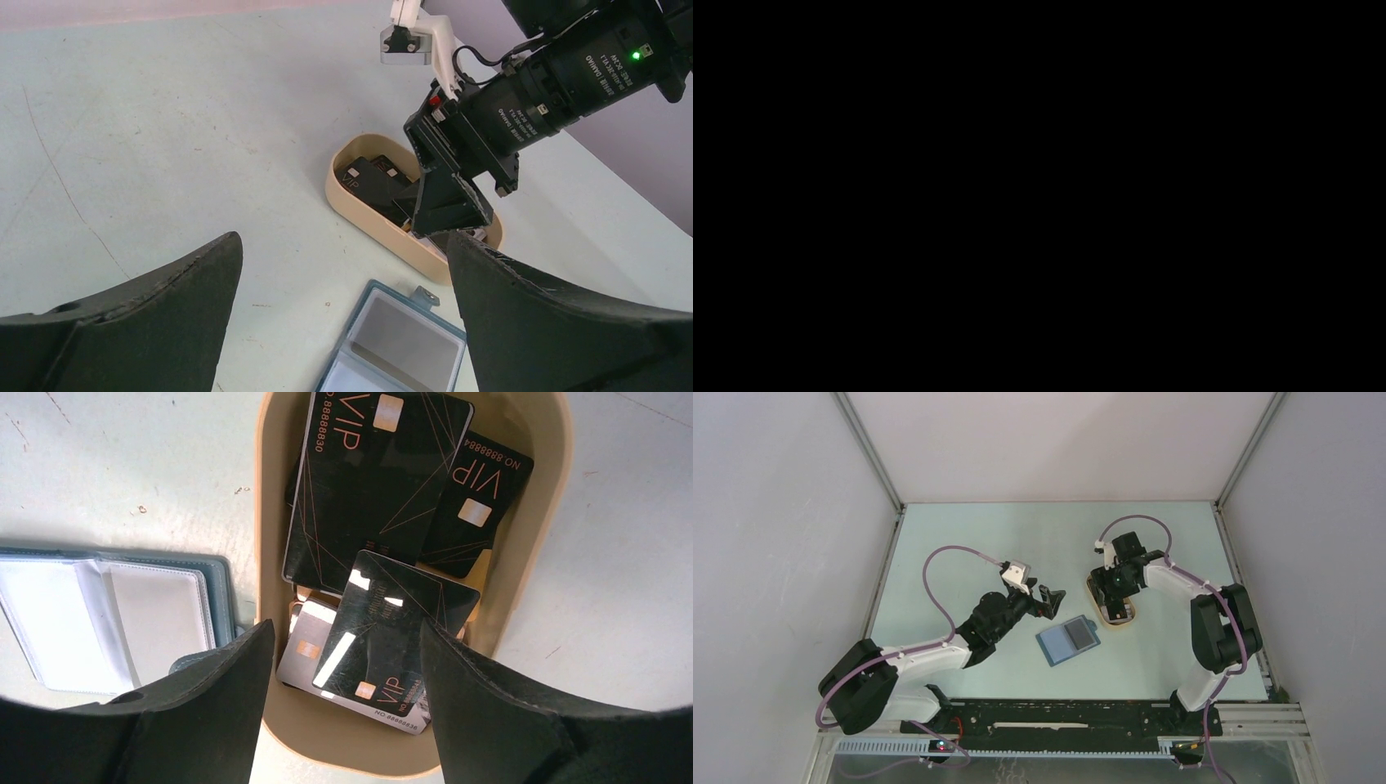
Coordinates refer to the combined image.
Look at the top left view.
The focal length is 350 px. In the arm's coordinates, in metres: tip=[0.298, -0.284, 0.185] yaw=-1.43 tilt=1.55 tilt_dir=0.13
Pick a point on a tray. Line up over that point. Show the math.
Tray: at (343, 195)
Spot straight below the gripper: (290, 349)
Offset right in the picture ≈ 0.033 m
Offset up in the picture ≈ 0.134 m
Picture right, in the arm's axes = (cos(yaw), sin(yaw)) = (cos(-1.43), sin(-1.43)) = (0.140, -0.990)
Picture up, in the arm's axes = (-sin(yaw), cos(yaw)) = (0.990, 0.140)
Move = offset right · picture right + offset up · picture up = 0.033 · (0.140, -0.990) + 0.134 · (0.990, 0.140) = (0.137, -0.014) m
Target = tip + move = (0.298, -0.284) + (0.137, -0.014) = (0.435, -0.298) m
Distance to move = √(0.137² + (-0.014)²) = 0.138 m
Lined up before the move (within 0.02 m)? 0.138 ≥ 0.02, so no
